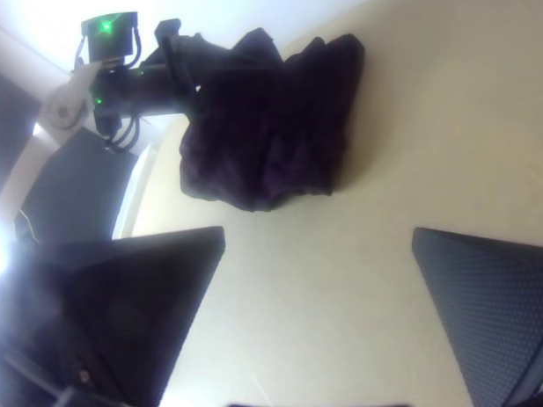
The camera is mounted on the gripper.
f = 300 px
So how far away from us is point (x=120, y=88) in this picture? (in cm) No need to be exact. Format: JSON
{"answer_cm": 29}
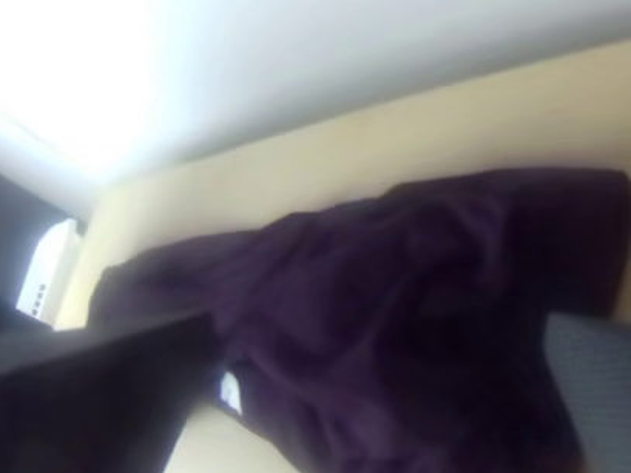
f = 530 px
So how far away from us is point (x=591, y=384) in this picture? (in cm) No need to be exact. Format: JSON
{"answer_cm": 8}
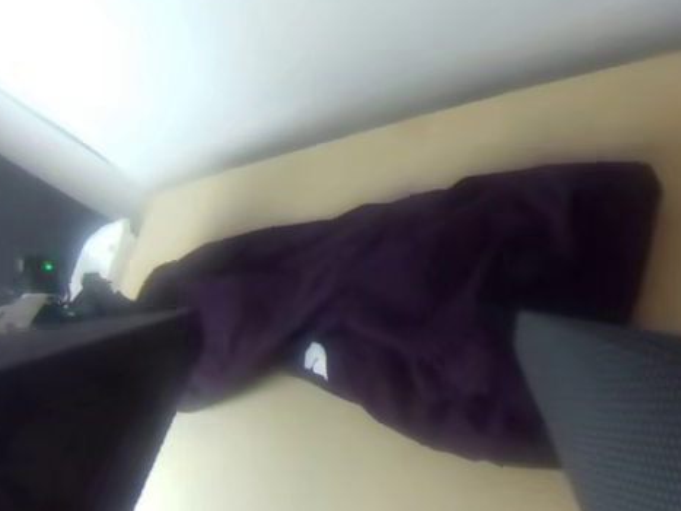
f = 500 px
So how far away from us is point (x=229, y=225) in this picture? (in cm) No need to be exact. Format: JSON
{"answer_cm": 67}
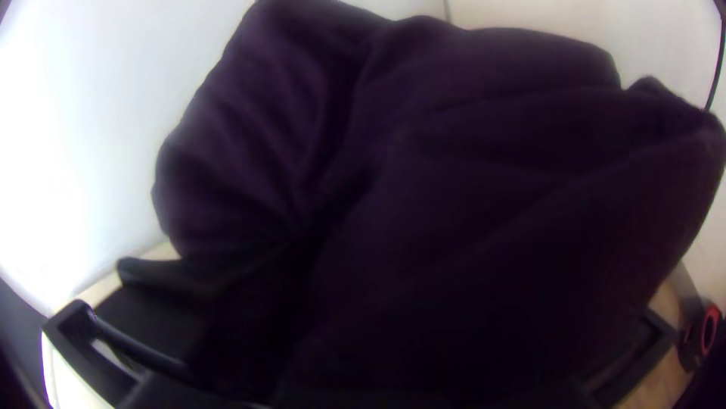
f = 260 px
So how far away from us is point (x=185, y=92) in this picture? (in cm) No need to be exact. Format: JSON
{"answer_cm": 33}
